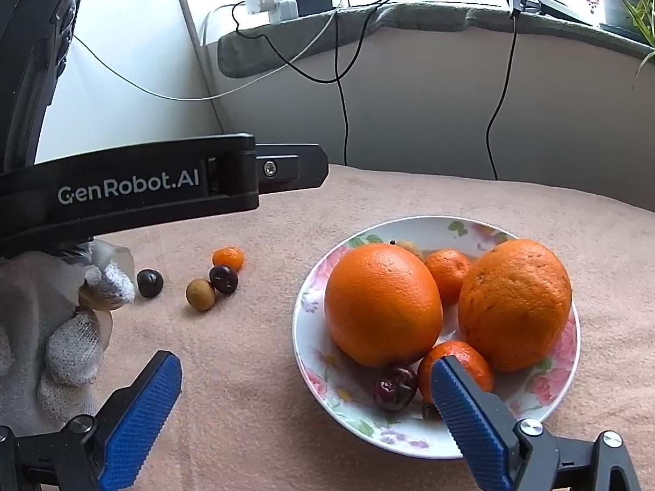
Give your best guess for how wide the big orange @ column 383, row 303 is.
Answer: 61 mm
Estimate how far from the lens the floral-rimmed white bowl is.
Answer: 166 mm
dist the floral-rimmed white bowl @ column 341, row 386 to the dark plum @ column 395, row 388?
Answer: 32 mm
